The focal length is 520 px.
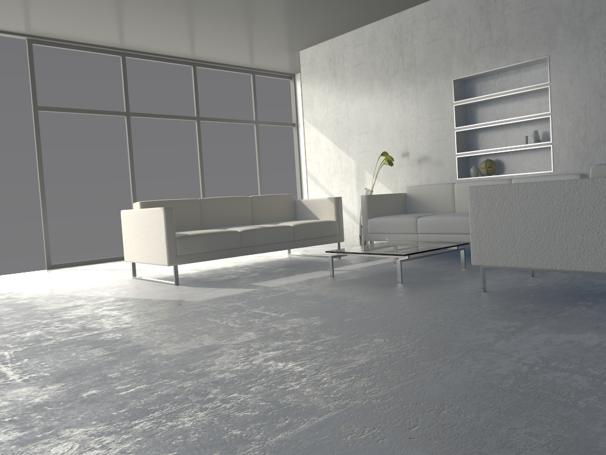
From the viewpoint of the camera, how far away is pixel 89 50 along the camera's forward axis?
6.01 meters

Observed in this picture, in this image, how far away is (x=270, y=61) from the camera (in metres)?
7.19

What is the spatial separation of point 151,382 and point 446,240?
3.17 metres

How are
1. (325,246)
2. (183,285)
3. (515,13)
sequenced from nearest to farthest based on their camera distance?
1. (183,285)
2. (515,13)
3. (325,246)

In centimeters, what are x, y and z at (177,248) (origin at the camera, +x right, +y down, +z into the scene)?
(-94, 16, 393)

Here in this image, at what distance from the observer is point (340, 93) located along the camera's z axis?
629cm

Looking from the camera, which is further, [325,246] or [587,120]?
[325,246]

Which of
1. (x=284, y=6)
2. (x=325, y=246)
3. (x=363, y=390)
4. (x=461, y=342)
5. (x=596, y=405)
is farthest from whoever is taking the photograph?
(x=325, y=246)

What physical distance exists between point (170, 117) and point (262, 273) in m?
3.25

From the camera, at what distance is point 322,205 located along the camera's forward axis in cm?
519

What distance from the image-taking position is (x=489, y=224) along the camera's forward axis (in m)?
2.81

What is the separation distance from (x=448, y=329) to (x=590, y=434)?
0.99 metres

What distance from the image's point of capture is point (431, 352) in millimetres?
1889

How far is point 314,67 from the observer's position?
659 cm

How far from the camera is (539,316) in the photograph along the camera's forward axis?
2308 mm

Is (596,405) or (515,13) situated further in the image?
(515,13)

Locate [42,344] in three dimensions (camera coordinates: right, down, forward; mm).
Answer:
(-1176, 527, 2367)

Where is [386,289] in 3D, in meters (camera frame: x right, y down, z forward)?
(0.51, 0.38, 3.22)

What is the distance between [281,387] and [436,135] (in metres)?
4.23

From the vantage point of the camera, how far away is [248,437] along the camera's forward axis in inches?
50.8

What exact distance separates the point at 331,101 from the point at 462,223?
2806mm

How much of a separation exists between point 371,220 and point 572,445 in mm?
3870

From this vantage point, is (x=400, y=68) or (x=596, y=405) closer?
(x=596, y=405)
